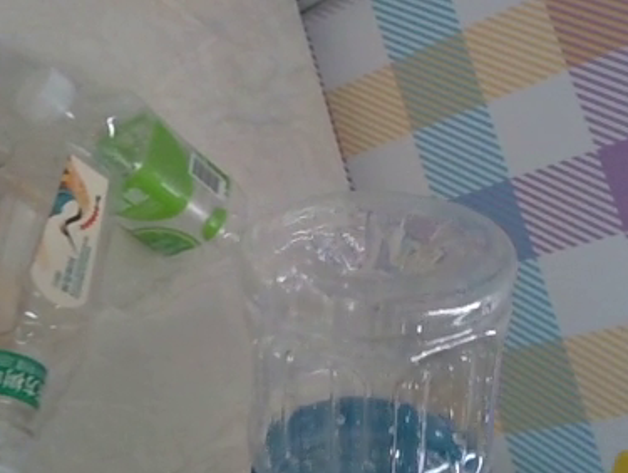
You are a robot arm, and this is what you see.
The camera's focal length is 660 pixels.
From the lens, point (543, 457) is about 0.706 m away.
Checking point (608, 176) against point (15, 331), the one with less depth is point (15, 331).
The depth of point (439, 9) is 0.752 m.
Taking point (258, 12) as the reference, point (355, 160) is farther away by 0.112 m.
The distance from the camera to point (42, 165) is 0.307 m.
